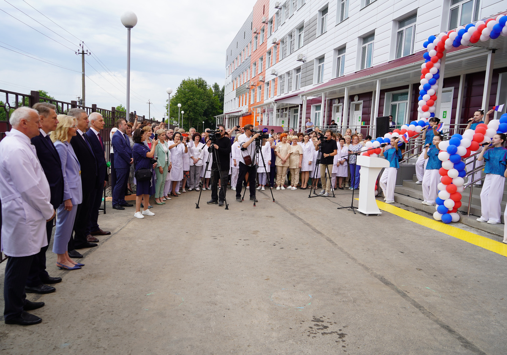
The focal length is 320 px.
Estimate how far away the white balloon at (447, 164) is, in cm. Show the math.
Opposite edges: (441, 164), (453, 164)
Physical size ≈ 26.8 cm
Size in the image = 453 − 441 = 12 px
Distance from the camera = focal length × physical size / size in the image = 320 × 26.8 / 12 = 714.7 cm
